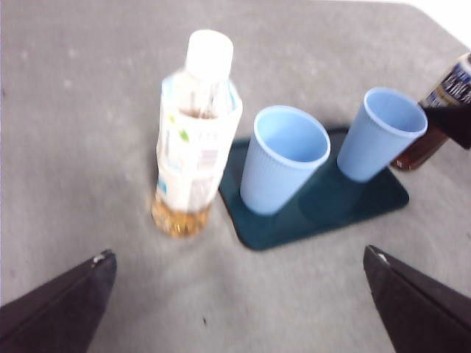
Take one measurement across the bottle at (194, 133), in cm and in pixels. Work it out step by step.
True size ≈ 5.6 cm
Edge pixels: (160, 130), (232, 137)
Size in pixels = √((232 - 160)² + (137 - 130)²) = 72 px
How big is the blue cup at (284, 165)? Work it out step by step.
True size ≈ 12.3 cm
Edge pixels: (274, 212), (298, 108)
Size in pixels = √((298 - 274)² + (212 - 108)²) = 107 px
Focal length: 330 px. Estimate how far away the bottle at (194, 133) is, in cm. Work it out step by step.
Distance from the camera = focal length × true size / size in pixels = 330 × 5.6 / 72 = 25.7 cm
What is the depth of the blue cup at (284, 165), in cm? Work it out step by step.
Distance from the camera = focal length × true size / size in pixels = 330 × 12.3 / 107 = 37.9 cm
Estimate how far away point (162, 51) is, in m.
0.563
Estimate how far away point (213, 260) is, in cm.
35.7
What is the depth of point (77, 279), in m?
0.098
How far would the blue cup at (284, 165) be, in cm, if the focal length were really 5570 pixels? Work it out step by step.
Distance from the camera = focal length × true size / size in pixels = 5570 × 12.3 / 107 = 640.3 cm
